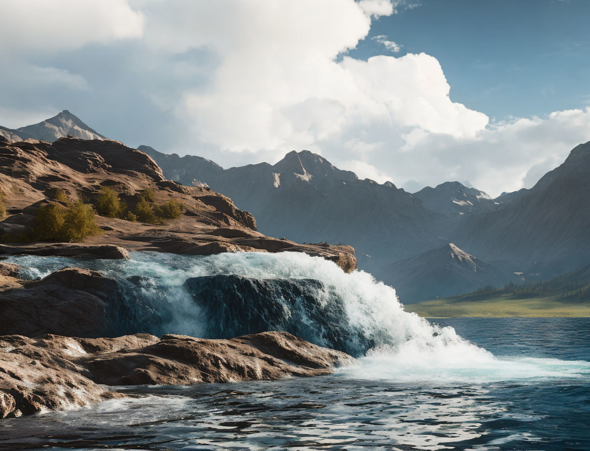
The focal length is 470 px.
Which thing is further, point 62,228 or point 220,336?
point 62,228

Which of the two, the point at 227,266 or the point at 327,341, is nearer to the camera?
the point at 327,341

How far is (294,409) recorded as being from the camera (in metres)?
16.0

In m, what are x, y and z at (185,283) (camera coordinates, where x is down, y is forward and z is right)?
(4.39, 35.75, -8.30)

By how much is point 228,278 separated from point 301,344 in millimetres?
9117

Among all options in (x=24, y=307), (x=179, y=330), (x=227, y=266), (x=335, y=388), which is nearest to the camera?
(x=335, y=388)

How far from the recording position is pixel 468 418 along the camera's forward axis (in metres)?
14.6

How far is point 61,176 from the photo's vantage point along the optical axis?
230 ft

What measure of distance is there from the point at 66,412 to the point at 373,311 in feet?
102

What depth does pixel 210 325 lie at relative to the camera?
34656 mm

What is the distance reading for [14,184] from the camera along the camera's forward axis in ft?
201

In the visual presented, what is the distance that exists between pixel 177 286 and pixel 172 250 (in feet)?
49.8

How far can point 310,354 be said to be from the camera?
1154 inches

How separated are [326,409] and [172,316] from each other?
2034 centimetres

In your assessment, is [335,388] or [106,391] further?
[335,388]

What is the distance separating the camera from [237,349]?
2591 cm

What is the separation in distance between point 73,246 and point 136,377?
87.3 feet

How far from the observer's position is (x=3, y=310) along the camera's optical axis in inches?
1073

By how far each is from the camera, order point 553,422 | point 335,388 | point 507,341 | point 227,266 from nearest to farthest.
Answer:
point 553,422 → point 335,388 → point 227,266 → point 507,341

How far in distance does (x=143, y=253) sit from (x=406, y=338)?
25.6m

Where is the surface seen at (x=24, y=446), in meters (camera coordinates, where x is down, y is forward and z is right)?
(4.83, 10.28, -5.91)

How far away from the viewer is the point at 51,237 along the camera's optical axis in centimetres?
4803

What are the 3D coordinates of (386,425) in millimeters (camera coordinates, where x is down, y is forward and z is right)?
(5794, 13641, 2665)
